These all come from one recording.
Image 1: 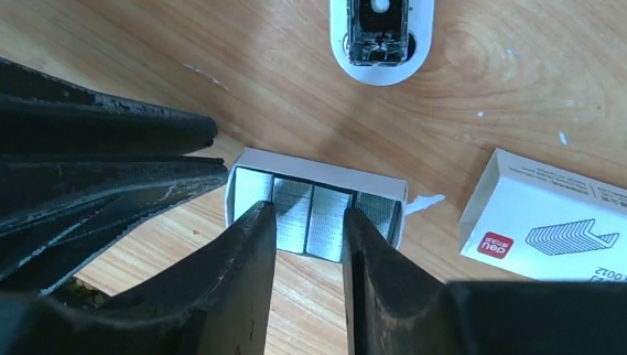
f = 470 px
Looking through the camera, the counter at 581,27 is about 12 centimetres away.
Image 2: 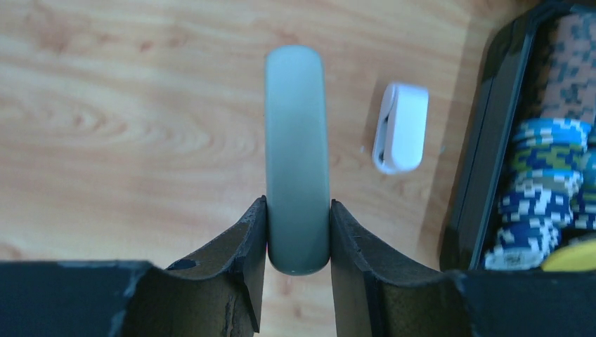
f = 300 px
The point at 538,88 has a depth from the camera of 20 centimetres.
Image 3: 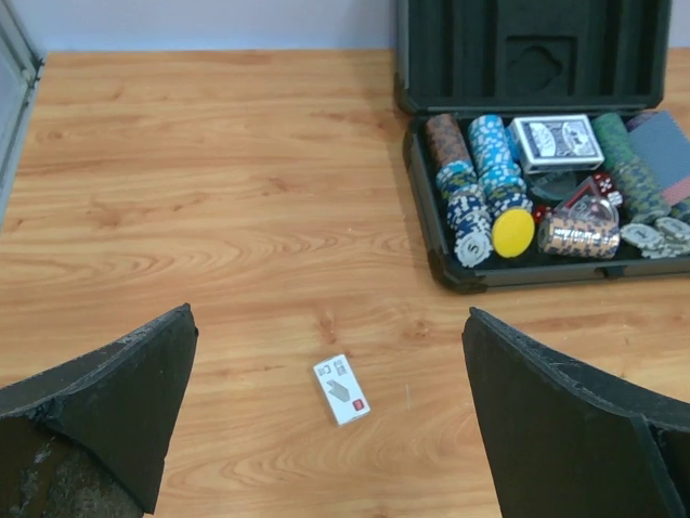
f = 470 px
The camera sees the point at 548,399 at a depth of 9 centimetres.
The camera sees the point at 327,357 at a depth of 43 centimetres.
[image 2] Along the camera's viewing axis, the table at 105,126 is 23 centimetres out.
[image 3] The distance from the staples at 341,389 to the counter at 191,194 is 27 centimetres.
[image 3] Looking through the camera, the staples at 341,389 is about 40 centimetres away.
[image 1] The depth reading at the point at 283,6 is 13 centimetres.
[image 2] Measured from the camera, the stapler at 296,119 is 13 centimetres away.
